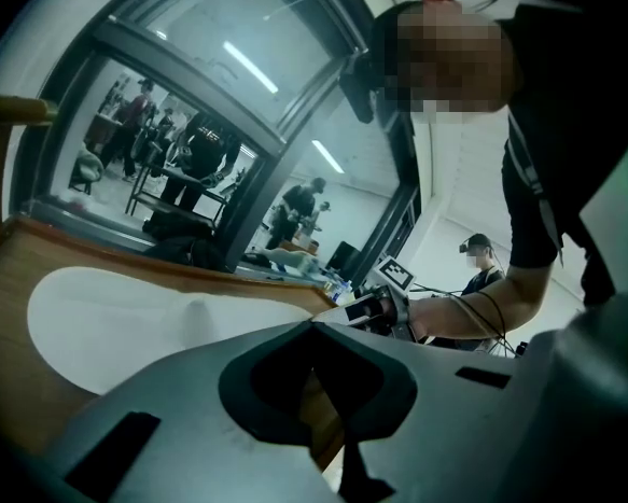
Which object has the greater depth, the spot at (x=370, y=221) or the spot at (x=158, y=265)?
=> the spot at (x=370, y=221)
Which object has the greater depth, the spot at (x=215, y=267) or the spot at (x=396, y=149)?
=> the spot at (x=396, y=149)
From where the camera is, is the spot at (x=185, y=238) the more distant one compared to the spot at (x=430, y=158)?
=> no
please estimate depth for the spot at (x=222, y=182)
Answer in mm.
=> about 757 mm
